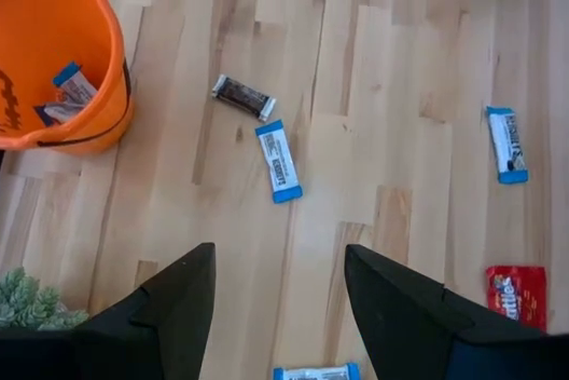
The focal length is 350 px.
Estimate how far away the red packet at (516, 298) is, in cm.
41.0
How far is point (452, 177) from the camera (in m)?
0.422
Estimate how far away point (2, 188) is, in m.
0.413
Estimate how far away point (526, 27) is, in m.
0.454
